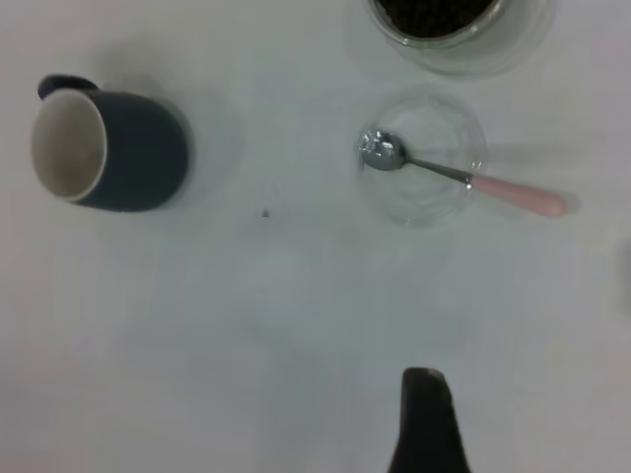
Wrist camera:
<question>Could you work out the distance between the lid located at x=425, y=199 and the surface at x=267, y=110 (cm)? Return JSON.</question>
<answer>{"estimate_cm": 14.2}</answer>
<question>What's the depth of the lid located at x=425, y=199 in this frame (cm)? Return JSON.</question>
<answer>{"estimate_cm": 42.6}</answer>
<question>How far does the surface at x=422, y=425 lie from the point of view of this shot (cm)? Return JSON.</question>
<answer>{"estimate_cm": 10.0}</answer>
